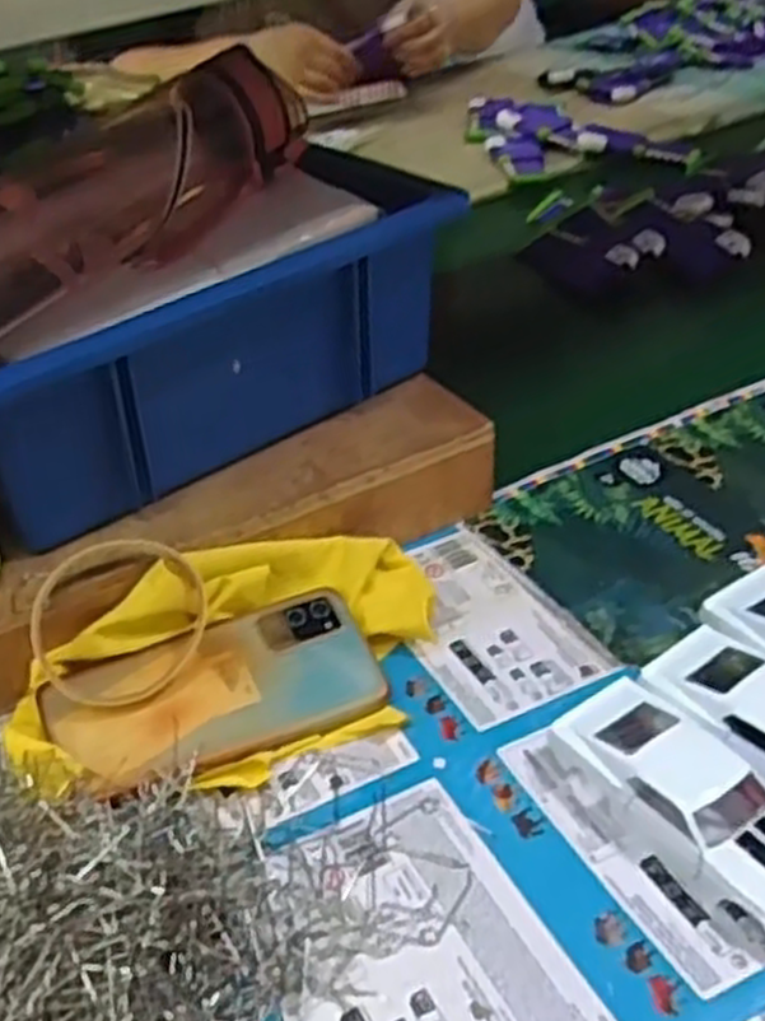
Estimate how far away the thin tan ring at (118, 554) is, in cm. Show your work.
Edge pixels: (29, 623), (207, 623)
True size parallel to the image plane ≈ 8.9 cm
Size in pixels = 207 - 29 = 178 px
Focal length ≈ 1020 px
Distance from the camera = focal length · true size / size in pixels = 1020 · 8.9 / 178 = 51.0 cm
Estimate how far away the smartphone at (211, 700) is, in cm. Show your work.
Edge pixels: (57, 747), (370, 646)
True size parallel to the image plane ≈ 16.4 cm
Size in pixels = √((370 - 57)² + (747 - 646)²) = 329 px
Distance from the camera = focal length · true size / size in pixels = 1020 · 16.4 / 329 = 50.8 cm
